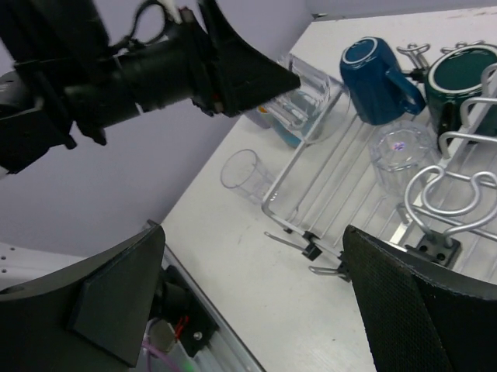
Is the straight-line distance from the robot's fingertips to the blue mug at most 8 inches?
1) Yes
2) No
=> 2) No
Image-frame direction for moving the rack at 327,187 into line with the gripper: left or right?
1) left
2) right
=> 1) left
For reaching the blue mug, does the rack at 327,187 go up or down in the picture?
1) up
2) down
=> 1) up
